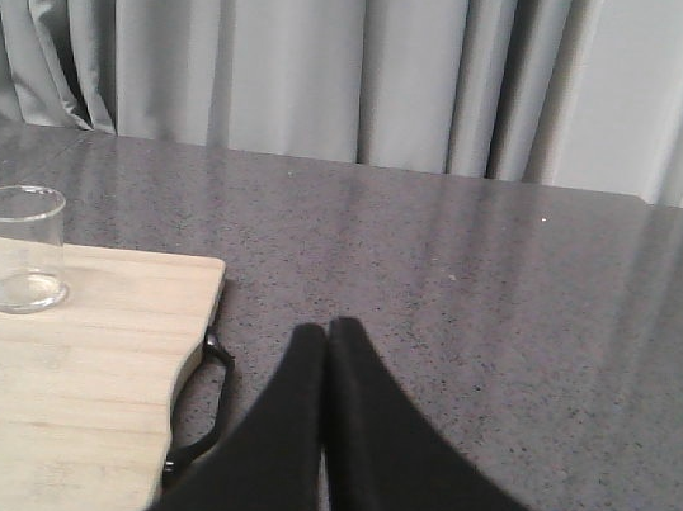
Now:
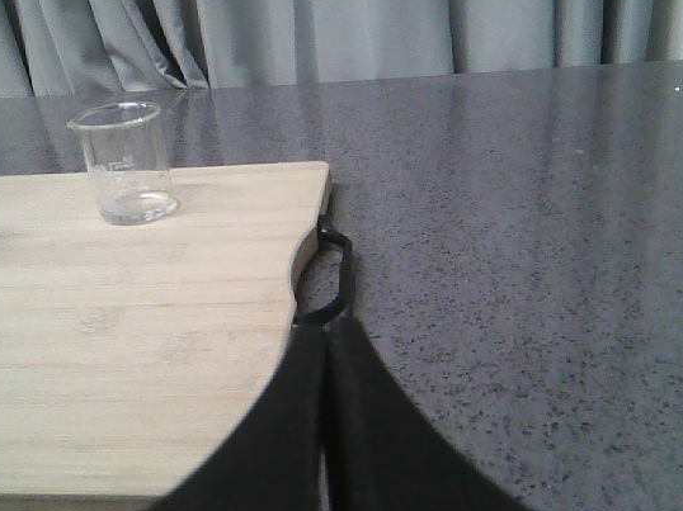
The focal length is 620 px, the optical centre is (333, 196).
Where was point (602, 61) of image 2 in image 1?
[486, 174]
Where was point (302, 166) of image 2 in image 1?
[199, 262]
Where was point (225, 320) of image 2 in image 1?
[99, 451]
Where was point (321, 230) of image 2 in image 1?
[207, 342]
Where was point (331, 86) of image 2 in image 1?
[240, 156]
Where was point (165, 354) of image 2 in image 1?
[34, 487]
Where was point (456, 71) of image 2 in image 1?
[358, 161]
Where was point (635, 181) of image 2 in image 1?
[493, 320]
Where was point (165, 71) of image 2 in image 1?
[72, 111]
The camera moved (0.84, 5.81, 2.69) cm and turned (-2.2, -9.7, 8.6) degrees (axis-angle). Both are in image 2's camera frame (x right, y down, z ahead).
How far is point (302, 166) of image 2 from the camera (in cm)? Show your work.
In image 1: (199, 262)
Lens distortion: small
Corrected for the turn = (199, 262) rotated by (2.2, 9.7, -8.6) degrees = (315, 248)
Shift in y = 248 − 166 = 82 px
Pixels from centre = 248 − 196 = 52 px
Depth = (focal length × move down − pixels from centre × move ahead) / shift = (620 × 5.81 − 52 × 2.69) / 82 = (3602.2 − 139.88) / 82 = 3462.32 / 82 = 42.2 cm
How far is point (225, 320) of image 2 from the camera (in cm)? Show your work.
In image 1: (99, 451)
Lens distortion: small
Corrected for the turn = (99, 451) rotated by (2.2, 9.7, -8.6) degrees = (251, 436)
Shift in y = 436 − 320 = 116 px
Pixels from centre = 436 − 196 = 240 px
Depth = (focal length × move down − pixels from centre × move ahead) / shift = (620 × 5.81 − 240 × 2.69) / 116 = (3602.2 − 645.6) / 116 = 2956.6 / 116 = 25.5 cm
